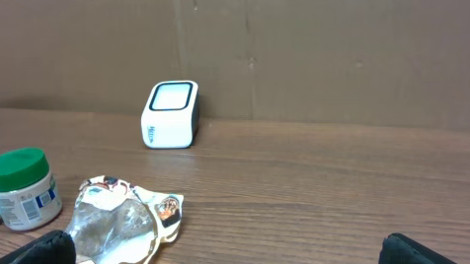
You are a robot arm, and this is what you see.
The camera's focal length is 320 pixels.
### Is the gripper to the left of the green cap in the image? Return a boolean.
False

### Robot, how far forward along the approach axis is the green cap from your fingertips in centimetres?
24.6 centimeters

